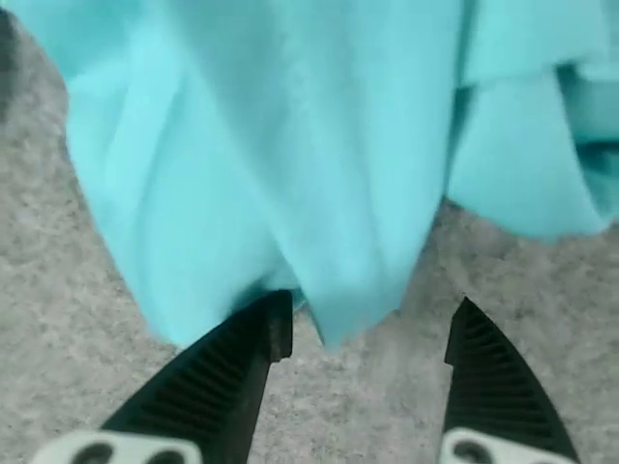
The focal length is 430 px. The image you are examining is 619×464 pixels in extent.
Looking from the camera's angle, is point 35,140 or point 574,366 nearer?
point 35,140

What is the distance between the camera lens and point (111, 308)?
14.1cm

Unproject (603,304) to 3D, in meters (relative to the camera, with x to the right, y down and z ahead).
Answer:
(0.084, 0.021, 0.129)

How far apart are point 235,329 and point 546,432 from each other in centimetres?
7.0

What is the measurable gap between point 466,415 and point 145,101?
0.323ft

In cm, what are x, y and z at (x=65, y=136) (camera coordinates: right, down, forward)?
(-6.6, -2.5, 11.5)

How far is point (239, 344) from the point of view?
105 millimetres

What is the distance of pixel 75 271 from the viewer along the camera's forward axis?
135 mm

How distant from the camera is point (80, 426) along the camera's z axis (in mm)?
168

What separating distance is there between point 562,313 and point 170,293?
11.7 cm

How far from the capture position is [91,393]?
16.0 centimetres

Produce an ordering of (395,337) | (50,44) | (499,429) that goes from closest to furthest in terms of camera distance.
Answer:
(499,429)
(50,44)
(395,337)

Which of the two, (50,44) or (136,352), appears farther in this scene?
(136,352)

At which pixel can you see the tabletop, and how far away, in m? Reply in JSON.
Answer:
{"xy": [387, 417], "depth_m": 0.156}

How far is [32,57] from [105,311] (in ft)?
0.253

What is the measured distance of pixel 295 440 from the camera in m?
0.164

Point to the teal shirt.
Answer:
(291,145)

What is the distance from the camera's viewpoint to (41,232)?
5.08 inches

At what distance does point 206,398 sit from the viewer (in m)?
0.088
